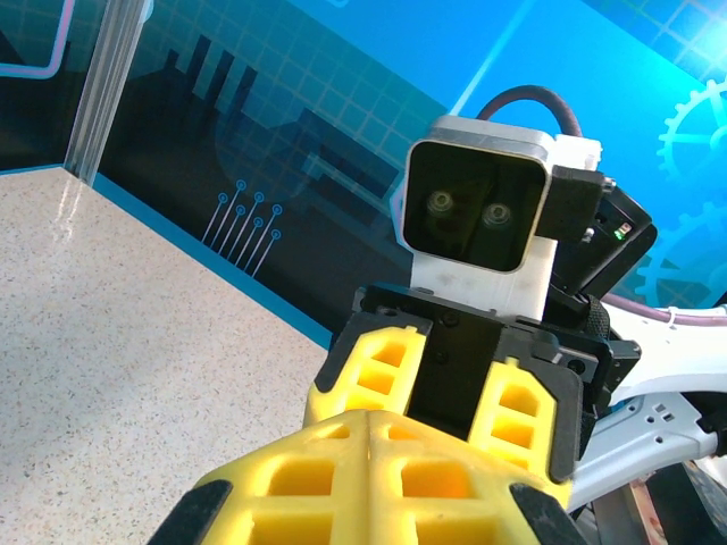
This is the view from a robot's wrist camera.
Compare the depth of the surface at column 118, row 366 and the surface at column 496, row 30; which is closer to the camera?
surface at column 118, row 366
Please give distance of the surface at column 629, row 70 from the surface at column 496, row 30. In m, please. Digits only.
0.176
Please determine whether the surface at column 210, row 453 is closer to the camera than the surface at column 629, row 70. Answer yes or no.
Yes
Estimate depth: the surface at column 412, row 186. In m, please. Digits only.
0.148
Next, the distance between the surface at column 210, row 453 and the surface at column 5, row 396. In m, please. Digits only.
0.198
